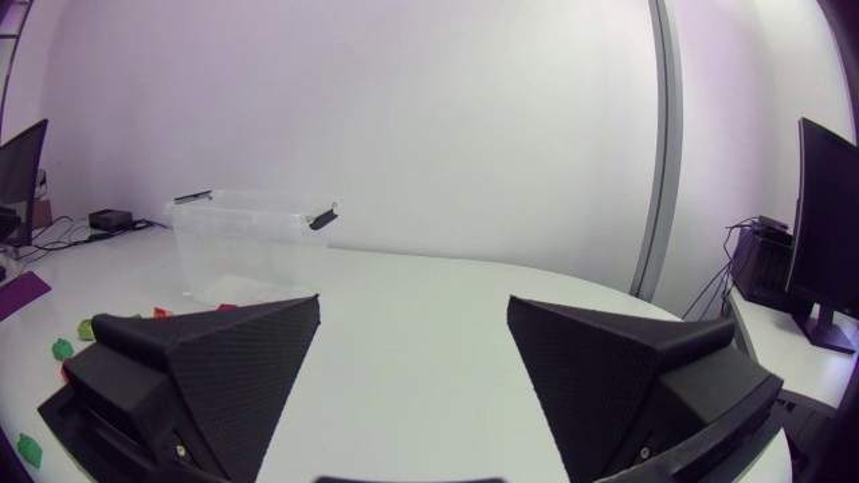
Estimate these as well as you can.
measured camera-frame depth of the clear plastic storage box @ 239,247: 38.0 cm.
